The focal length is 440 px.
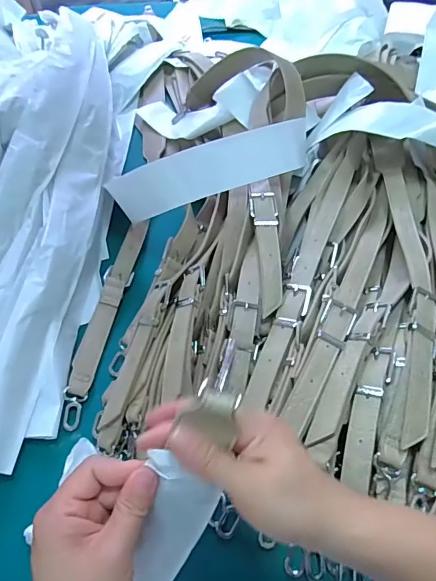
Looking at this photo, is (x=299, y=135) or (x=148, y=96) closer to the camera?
(x=299, y=135)

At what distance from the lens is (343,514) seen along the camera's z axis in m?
0.249

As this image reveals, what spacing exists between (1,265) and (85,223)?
116 mm

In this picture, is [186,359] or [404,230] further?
[404,230]

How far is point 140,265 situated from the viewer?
58.2 centimetres

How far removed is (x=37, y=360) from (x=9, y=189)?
201 mm

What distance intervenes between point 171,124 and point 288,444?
2.112ft

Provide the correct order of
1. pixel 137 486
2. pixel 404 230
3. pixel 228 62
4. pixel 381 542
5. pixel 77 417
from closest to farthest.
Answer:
1. pixel 381 542
2. pixel 137 486
3. pixel 77 417
4. pixel 404 230
5. pixel 228 62

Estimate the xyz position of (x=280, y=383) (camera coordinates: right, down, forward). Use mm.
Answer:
(60, 90, 425)

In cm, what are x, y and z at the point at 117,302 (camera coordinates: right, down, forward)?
(-12.3, 1.4, 53.8)

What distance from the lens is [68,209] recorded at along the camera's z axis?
54.1 cm

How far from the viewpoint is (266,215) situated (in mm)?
517

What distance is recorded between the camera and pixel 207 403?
253mm

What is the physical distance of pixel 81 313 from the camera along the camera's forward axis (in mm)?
537

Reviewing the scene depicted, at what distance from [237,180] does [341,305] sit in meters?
0.213

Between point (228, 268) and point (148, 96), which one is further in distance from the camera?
point (148, 96)

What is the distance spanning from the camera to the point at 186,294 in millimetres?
468

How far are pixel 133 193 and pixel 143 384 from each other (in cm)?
26.0

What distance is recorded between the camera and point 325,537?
9.69 inches

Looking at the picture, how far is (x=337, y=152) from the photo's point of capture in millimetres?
620

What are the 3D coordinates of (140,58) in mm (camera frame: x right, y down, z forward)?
(-154, -462, 873)

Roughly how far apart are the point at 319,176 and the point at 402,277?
0.191 metres

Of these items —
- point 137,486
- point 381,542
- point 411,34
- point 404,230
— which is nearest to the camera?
point 381,542
